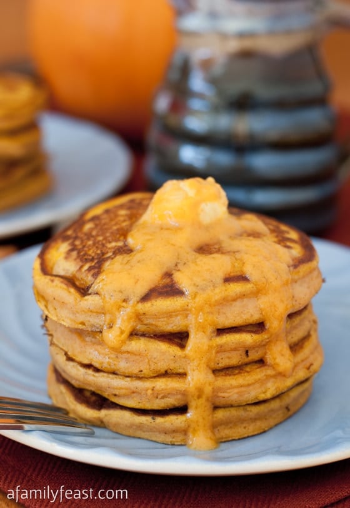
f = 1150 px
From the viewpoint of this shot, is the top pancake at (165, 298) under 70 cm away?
Yep
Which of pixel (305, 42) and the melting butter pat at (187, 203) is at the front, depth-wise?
The melting butter pat at (187, 203)
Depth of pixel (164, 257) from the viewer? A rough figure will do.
40 cm
